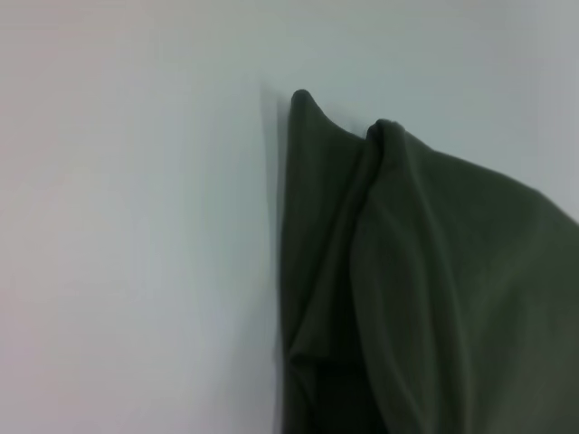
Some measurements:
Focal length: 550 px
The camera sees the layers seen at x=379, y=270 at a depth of 241 millimetres.
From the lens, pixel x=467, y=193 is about 302 millimetres away.
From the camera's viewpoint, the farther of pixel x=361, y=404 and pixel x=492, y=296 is pixel x=492, y=296.
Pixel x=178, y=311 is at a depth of 211 millimetres.
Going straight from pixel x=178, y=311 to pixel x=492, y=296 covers 157 millimetres.
